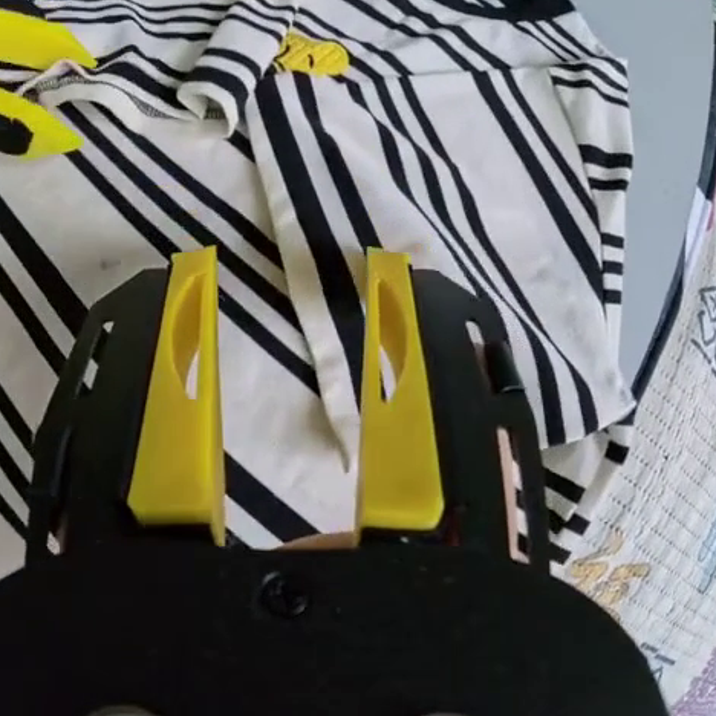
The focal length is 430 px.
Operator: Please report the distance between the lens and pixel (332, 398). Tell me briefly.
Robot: The depth is 333 mm.
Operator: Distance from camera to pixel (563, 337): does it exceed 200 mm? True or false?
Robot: true
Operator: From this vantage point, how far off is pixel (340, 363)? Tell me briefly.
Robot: I'd estimate 334 mm.
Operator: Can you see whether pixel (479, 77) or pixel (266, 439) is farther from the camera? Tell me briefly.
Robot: Pixel (479, 77), by depth.
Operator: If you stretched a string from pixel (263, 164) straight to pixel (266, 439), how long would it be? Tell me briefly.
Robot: I'd say 233 mm.
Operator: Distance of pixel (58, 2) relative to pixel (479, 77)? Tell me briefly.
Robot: Somewhere around 556 mm.
